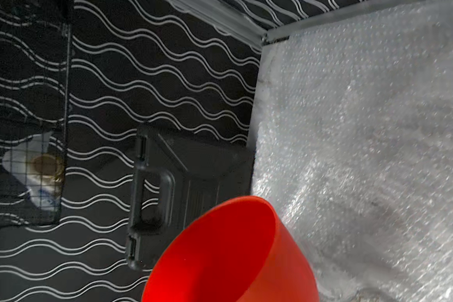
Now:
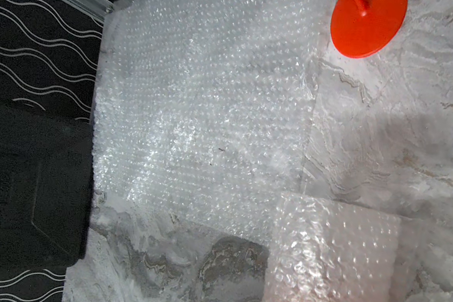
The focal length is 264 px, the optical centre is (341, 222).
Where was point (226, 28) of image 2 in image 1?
[389, 79]
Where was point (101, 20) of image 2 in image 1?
[258, 48]
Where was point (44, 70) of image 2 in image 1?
[217, 98]
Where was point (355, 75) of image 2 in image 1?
out of view
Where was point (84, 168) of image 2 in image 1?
[245, 187]
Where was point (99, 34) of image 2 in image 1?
[255, 60]
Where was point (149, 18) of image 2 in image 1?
[306, 56]
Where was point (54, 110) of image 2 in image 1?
[223, 131]
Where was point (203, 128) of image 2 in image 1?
[357, 178]
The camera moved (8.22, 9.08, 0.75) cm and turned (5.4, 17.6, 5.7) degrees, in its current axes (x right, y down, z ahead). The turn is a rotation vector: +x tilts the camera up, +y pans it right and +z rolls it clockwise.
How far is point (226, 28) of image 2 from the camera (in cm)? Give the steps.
In image 1: (389, 79)
Lens distortion: small, but non-square pixels can throw off triangulation
Depth by eye ≈ 32.1 cm
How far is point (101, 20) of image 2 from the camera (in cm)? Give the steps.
In image 1: (258, 48)
Lens distortion: small, but non-square pixels can throw off triangulation
Depth by eye ≈ 51.6 cm
